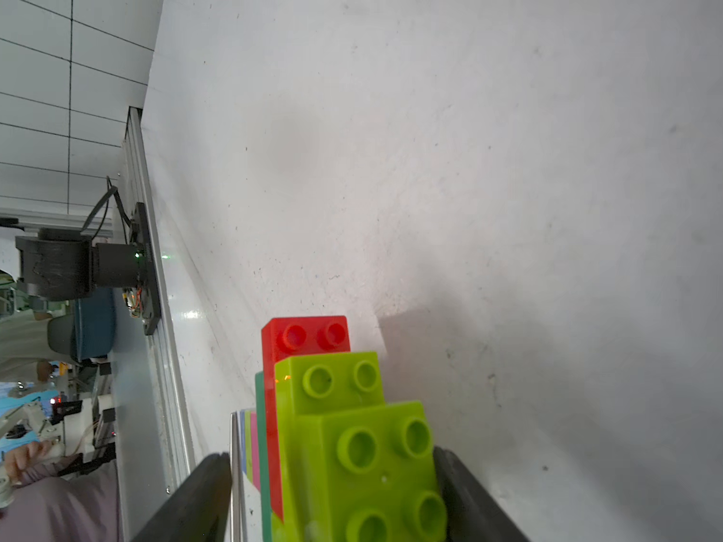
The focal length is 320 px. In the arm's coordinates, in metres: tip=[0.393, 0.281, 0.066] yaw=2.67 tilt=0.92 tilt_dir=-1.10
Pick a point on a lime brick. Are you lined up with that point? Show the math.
Lime brick: pixel (377, 472)
Where the gripper would land if lowered vertically: (329, 470)
Error right in the image ≈ 0.023 m
Error up in the image ≈ 0.010 m
Image right, in the arm's axes = (cos(yaw), sin(yaw)) = (cos(2.67), sin(2.67)) = (-0.891, 0.454)
Image up, in the arm's axes = (-sin(yaw), cos(yaw)) = (-0.454, -0.891)
Move = error right × image right + error up × image up = 0.023 × (-0.891, 0.454) + 0.010 × (-0.454, -0.891) = (-0.025, 0.002) m
Goal = tip + move = (0.393, 0.281) + (-0.025, 0.002) = (0.368, 0.283) m
Length of the move = √((-0.025)² + 0.002²) = 0.025 m
Lined up (within 0.02 m)? 0.025 ≥ 0.02, so no
